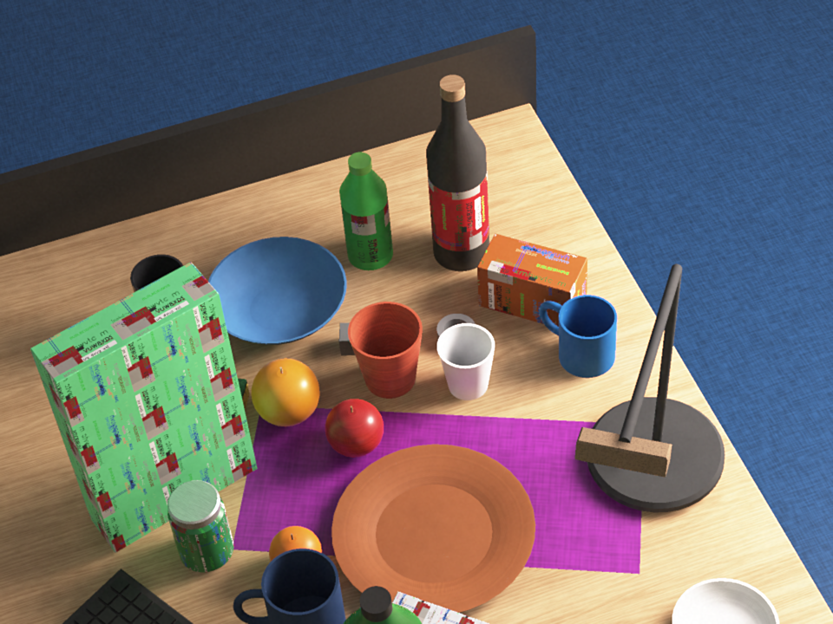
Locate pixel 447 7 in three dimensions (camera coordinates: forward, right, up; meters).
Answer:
(4.086, 0.071, 0.707)

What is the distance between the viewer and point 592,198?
12.022ft

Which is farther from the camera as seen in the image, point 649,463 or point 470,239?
point 470,239

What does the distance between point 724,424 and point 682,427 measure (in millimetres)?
1170

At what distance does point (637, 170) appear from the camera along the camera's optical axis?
3709 mm

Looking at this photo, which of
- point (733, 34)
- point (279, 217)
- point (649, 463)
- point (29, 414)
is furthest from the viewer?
point (733, 34)

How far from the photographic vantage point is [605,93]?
12.689 ft

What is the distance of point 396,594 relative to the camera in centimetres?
200.8

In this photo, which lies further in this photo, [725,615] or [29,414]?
[29,414]

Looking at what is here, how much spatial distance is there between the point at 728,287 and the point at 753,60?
26.62 inches

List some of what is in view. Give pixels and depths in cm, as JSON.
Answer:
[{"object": "mug", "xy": [584, 334], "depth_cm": 225.1}, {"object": "bottle", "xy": [457, 184], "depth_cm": 221.1}]

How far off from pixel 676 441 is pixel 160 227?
779mm

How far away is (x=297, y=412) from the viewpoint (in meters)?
2.141

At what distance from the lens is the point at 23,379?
226.1 cm

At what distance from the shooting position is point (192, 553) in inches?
79.51

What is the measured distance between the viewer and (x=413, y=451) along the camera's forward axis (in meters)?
2.132

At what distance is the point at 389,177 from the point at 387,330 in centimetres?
32.6

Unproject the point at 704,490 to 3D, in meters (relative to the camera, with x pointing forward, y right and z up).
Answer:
(2.071, 0.338, -0.211)
